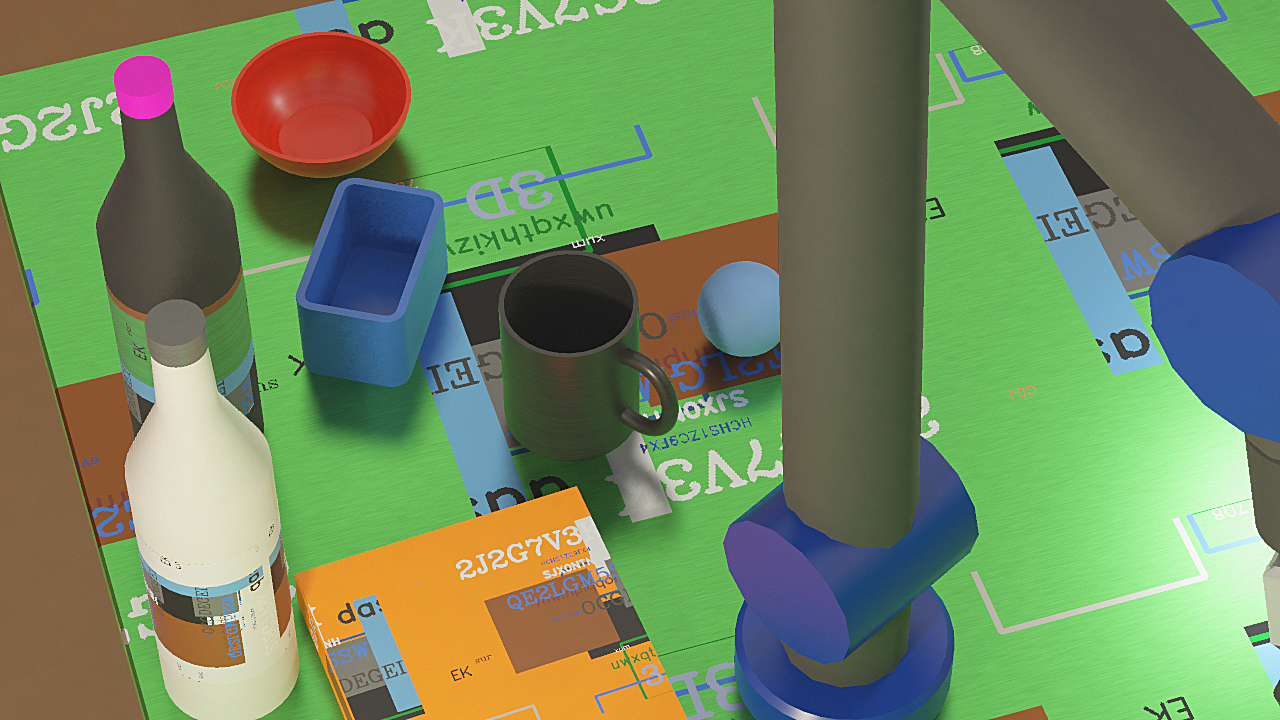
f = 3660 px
Nearer to camera: the bin at column 372, row 282, or the spot at pixel column 841, row 312?
=> the spot at pixel column 841, row 312
How far does the ball at column 741, row 309 lie from the point of view of this shot?
=> 7 ft
Which one's further back, the bottle at column 209, row 534 or the spot at pixel column 705, row 269?
=> the spot at pixel column 705, row 269
Depth reading at the mug at column 580, row 385?
=> 7 ft
How much distance separates the camera from the spot at pixel column 518, row 365?
=> 7 ft
